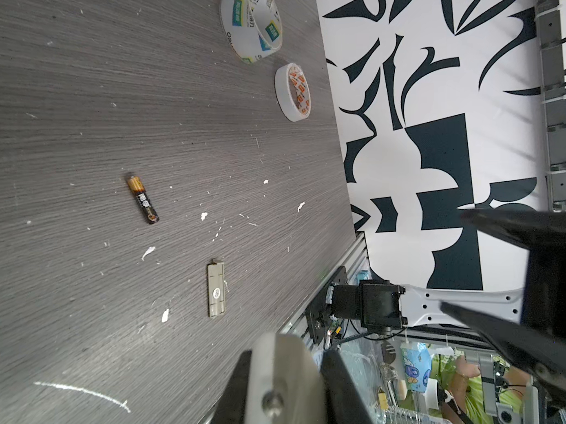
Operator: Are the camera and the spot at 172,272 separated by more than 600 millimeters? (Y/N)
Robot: N
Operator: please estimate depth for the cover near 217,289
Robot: roughly 322 millimeters
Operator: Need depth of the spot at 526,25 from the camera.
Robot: roughly 553 millimeters
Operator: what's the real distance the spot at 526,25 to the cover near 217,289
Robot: roughly 765 millimeters
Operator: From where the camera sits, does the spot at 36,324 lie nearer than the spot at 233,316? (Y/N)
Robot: Y
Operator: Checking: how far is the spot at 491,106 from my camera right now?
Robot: roughly 610 millimeters
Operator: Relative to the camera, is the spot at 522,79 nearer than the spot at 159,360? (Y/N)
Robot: N
